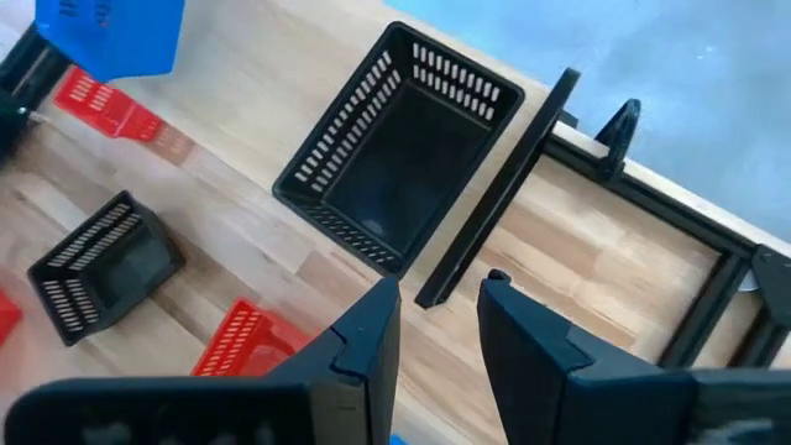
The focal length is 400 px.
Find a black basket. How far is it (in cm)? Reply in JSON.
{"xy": [116, 258], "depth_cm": 51.6}
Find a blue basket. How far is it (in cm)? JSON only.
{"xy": [116, 35], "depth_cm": 31.8}
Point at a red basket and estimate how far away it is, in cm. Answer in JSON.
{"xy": [94, 103], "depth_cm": 51.2}
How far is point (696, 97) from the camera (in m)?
1.234
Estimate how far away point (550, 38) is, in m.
1.330
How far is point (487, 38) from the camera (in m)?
1.361
